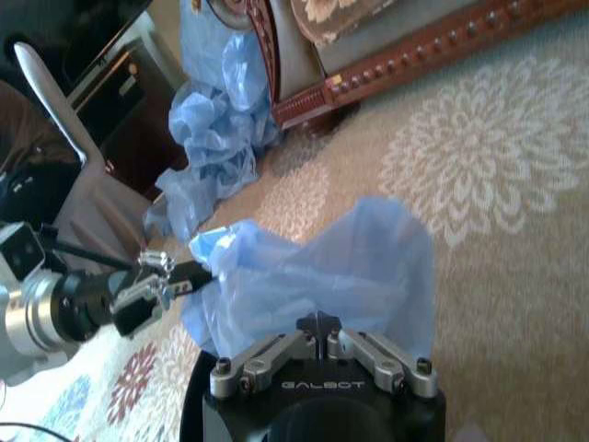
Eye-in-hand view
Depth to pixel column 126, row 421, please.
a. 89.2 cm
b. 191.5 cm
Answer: a
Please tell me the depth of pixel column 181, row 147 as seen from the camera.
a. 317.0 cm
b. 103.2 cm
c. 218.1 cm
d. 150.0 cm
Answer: c
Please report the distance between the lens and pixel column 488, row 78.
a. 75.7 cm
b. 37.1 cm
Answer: a
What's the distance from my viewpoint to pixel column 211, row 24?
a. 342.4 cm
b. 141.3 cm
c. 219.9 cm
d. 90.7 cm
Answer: b
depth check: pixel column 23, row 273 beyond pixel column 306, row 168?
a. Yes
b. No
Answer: b
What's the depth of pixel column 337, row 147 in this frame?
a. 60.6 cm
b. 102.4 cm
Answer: b
